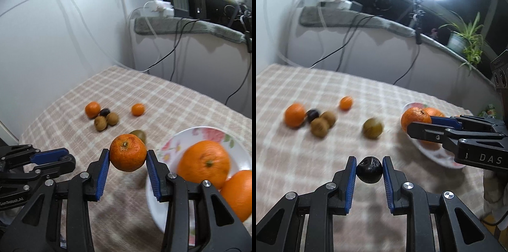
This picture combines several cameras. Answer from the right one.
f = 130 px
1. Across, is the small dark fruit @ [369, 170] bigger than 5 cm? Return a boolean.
false
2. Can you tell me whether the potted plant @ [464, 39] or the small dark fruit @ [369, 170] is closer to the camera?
small dark fruit
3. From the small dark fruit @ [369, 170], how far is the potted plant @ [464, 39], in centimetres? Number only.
72.6
